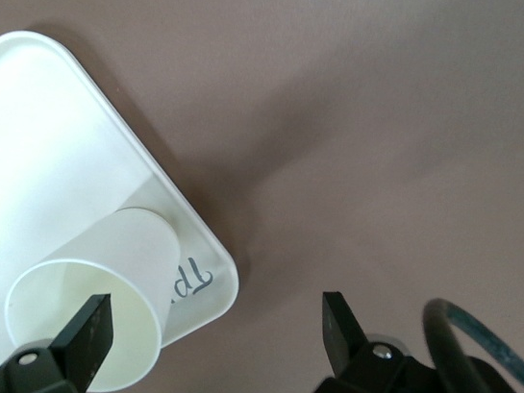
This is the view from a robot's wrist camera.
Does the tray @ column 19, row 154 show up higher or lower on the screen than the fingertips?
Higher.
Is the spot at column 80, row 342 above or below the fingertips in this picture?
Below.
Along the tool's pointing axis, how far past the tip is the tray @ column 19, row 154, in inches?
3.4 inches.
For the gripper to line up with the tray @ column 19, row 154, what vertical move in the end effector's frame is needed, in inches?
Up by 2.3 inches.
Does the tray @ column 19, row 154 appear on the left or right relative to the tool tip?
Left.
